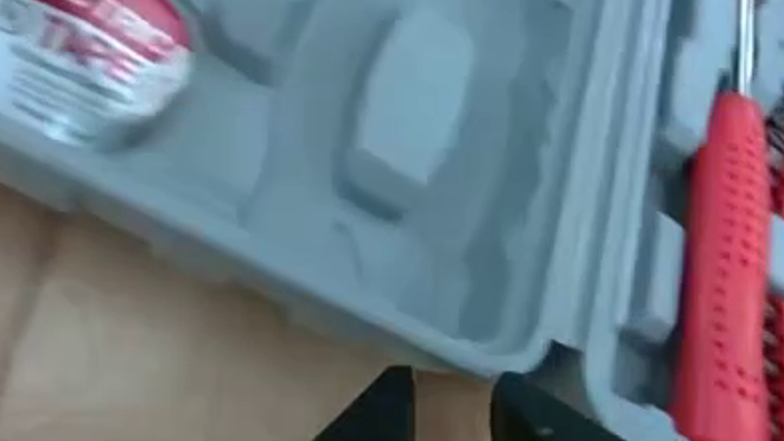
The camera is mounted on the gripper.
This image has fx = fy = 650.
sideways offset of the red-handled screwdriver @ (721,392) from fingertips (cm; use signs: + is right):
5.7
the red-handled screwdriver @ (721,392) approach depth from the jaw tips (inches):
0.9
